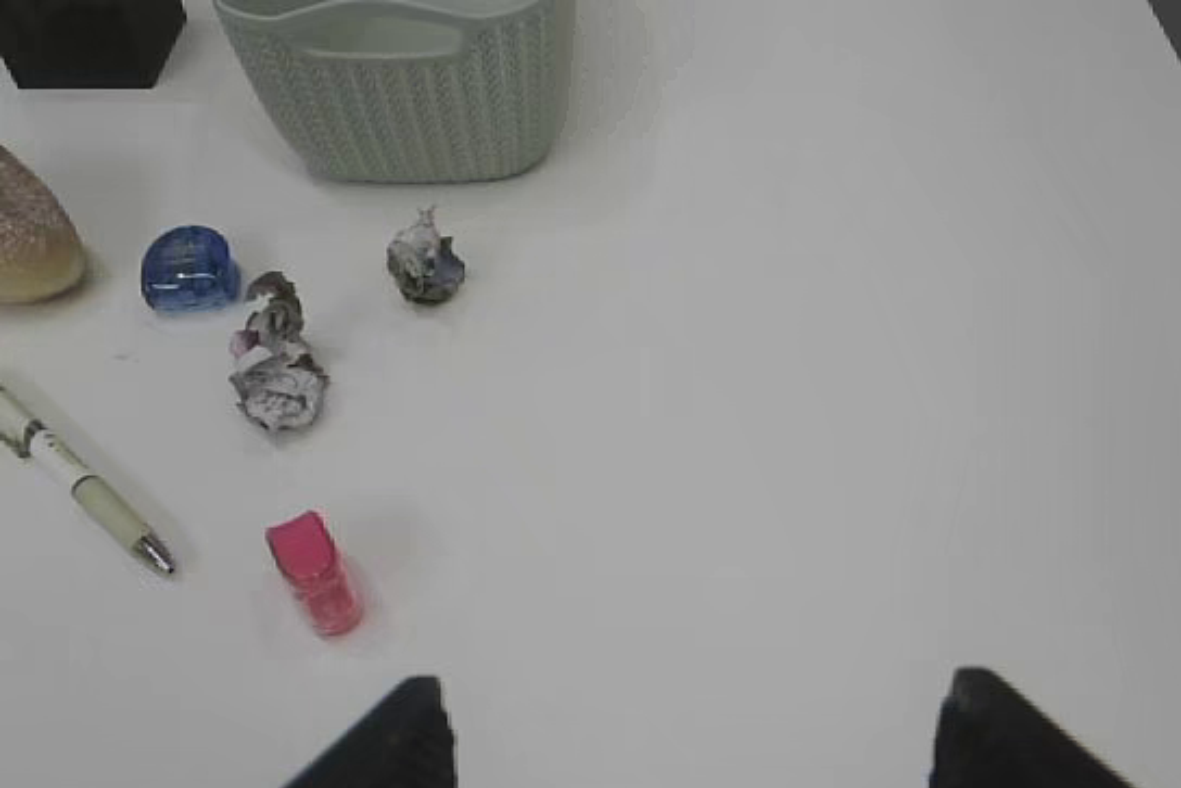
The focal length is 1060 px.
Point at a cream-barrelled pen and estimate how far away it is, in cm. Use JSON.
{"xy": [85, 489], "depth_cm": 39.6}
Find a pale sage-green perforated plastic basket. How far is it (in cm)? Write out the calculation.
Location: (402, 90)
Edge pixels: (255, 92), (565, 92)
Apparent size = 565 − 255 = 310 px
Actual size ≈ 13.7 cm
Depth = focal length × actual size / apparent size = 1060 × 13.7 / 310 = 46.8 cm
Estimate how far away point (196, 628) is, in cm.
37.4
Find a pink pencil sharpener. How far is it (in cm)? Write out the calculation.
Location: (315, 574)
Edge pixels: (289, 521), (346, 633)
Apparent size = √((346 − 289)² + (633 − 521)²) = 126 px
Actual size ≈ 4.3 cm
Depth = focal length × actual size / apparent size = 1060 × 4.3 / 126 = 36.2 cm
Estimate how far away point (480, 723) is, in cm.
35.4
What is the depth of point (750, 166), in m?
0.537
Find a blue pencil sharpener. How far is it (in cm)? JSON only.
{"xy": [192, 265], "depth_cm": 46.1}
